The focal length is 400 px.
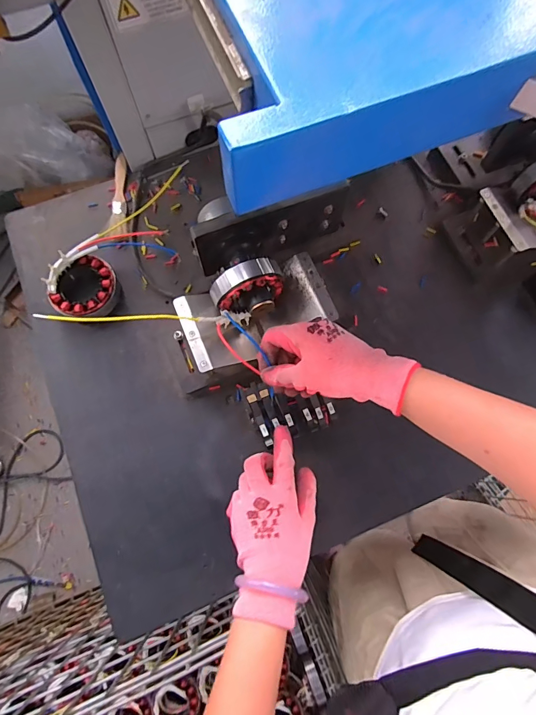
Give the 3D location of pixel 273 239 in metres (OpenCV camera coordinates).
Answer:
(0.007, -0.148, 0.499)

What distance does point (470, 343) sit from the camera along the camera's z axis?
1.776 ft

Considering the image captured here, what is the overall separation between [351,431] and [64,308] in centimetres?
39.7

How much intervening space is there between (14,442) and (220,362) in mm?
1101

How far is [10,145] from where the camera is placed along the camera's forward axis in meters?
1.08

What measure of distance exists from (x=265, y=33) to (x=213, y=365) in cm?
32.4

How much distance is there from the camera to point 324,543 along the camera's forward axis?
1.499 ft

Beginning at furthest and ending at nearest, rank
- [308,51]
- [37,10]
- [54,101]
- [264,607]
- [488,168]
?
1. [54,101]
2. [488,168]
3. [37,10]
4. [264,607]
5. [308,51]

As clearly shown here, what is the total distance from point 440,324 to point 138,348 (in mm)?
410

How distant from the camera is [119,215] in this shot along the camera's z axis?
0.59 meters

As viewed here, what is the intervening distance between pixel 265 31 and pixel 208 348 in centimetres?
31.8

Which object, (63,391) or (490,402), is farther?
(63,391)

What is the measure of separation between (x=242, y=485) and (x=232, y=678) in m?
0.16

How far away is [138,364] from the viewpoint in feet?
1.75

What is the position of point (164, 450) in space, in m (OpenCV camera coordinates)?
(-0.130, 0.117, 0.501)

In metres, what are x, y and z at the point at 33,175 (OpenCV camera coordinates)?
(-0.670, -0.521, 1.140)

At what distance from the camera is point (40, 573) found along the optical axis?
3.794ft

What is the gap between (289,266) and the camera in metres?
0.51

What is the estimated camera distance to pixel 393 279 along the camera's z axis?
56.8 centimetres

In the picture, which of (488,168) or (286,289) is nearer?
(286,289)

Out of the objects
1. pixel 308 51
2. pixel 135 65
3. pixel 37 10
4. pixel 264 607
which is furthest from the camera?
pixel 135 65

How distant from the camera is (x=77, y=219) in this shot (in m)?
0.59

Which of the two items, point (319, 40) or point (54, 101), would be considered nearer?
point (319, 40)
